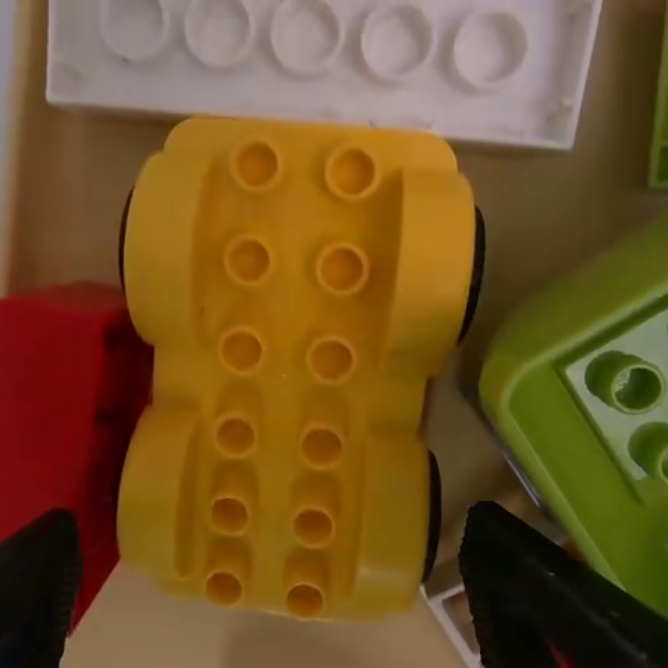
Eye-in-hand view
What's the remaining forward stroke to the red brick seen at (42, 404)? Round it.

about 0.01 m

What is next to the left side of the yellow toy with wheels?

A red block is next to its left side.

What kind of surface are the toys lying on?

They are lying on a plain beige or light brown surface.

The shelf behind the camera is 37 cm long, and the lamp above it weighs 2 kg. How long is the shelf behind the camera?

37 cm

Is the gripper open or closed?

It is open.

